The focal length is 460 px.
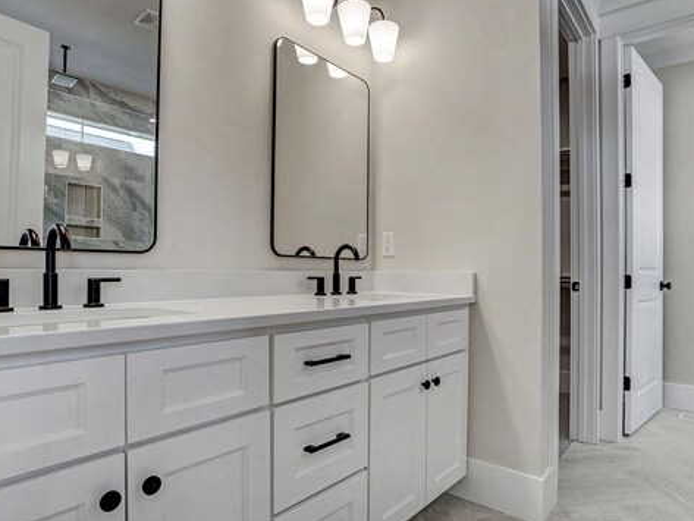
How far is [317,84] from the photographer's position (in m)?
1.99

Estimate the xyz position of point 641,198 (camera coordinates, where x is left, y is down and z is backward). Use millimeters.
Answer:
(-1740, -363, -2566)

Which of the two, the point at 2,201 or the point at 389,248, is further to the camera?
the point at 389,248

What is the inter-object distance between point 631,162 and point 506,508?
1973mm

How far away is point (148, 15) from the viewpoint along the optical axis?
1484 mm

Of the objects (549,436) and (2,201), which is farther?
(549,436)

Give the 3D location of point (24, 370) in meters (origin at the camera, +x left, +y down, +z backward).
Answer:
(0.50, 0.17, -0.75)

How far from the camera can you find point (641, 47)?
297cm

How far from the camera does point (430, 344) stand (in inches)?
63.0

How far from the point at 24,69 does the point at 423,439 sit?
5.22 ft

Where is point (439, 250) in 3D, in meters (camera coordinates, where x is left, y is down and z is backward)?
(-0.41, -0.04, -1.97)

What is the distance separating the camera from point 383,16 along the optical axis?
85.6 inches

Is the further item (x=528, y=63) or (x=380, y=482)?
(x=528, y=63)

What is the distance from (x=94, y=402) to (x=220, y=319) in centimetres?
27

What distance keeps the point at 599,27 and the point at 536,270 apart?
70.9 inches

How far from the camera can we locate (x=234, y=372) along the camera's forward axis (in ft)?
3.34

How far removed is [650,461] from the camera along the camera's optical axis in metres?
2.11

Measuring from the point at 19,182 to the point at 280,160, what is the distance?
842 millimetres

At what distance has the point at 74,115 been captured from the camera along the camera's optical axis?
1336 mm

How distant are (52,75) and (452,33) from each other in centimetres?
149

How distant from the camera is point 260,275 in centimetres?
173

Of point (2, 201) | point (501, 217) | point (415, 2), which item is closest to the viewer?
point (2, 201)

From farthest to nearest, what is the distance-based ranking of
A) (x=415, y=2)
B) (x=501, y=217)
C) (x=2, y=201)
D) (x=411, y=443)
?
(x=415, y=2) > (x=501, y=217) > (x=411, y=443) > (x=2, y=201)
